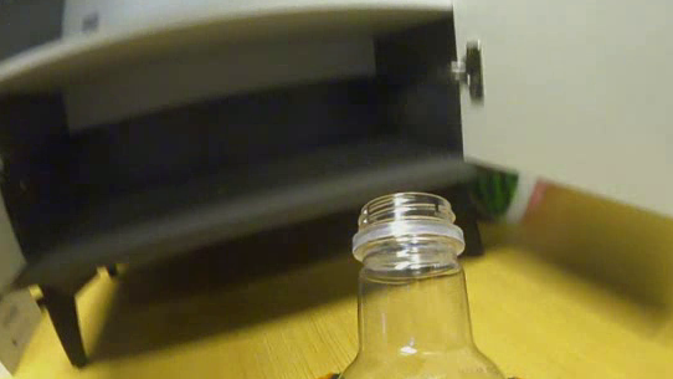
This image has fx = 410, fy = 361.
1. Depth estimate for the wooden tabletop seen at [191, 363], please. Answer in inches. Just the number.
14.0
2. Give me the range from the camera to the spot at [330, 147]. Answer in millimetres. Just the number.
606
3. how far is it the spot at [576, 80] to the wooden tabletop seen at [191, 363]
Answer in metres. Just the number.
0.460
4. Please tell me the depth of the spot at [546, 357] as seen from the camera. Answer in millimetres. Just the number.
266
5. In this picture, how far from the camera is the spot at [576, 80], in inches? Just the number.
10.0
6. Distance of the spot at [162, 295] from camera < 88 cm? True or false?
True
